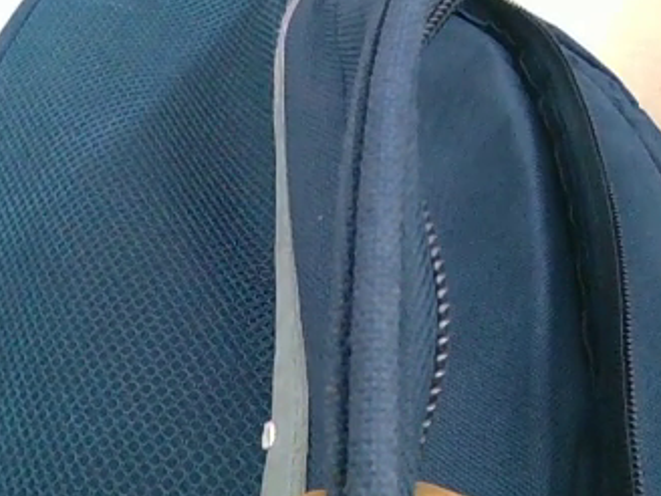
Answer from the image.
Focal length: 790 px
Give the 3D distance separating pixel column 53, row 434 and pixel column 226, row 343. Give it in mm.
~36 millimeters.
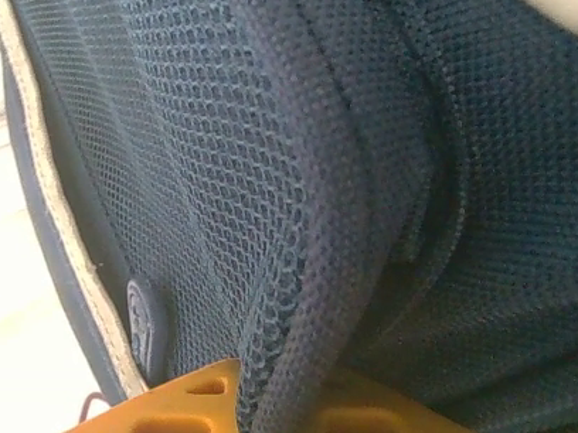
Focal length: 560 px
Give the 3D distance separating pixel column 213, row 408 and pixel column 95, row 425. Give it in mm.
~15 millimeters.
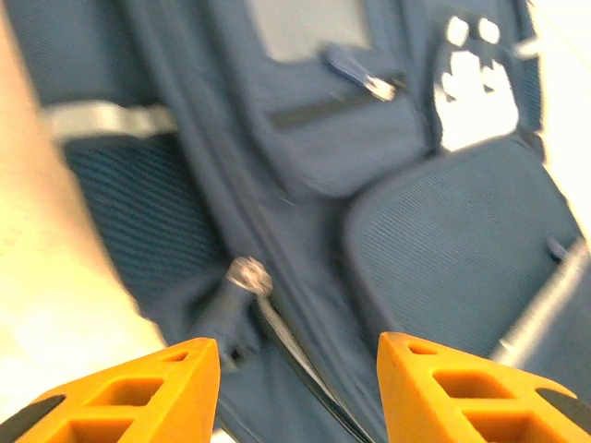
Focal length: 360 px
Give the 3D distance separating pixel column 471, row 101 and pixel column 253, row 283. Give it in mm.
~204 millimeters.
